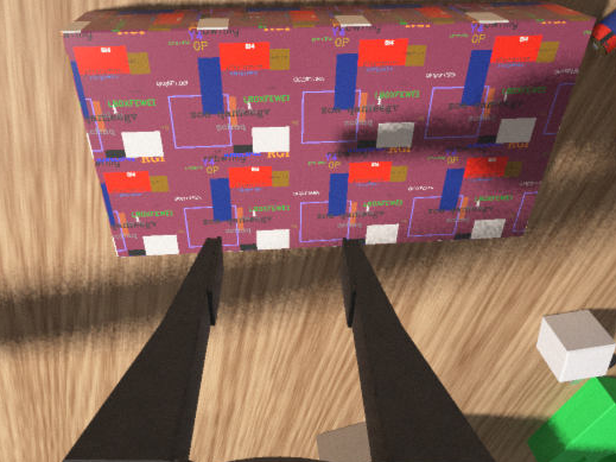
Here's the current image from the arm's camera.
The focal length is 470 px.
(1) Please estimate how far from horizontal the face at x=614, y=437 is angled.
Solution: approx. 0 deg
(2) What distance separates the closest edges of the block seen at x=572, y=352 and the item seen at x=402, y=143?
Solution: approx. 12 centimetres
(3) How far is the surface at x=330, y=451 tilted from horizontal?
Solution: approx. 90 deg
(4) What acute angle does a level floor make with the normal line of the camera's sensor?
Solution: approx. 52 deg
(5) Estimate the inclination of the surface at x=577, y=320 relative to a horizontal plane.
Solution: approx. 90 deg
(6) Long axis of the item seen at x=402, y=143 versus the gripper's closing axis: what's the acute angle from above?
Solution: approx. 1 deg
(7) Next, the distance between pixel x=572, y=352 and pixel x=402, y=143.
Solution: approx. 22 centimetres
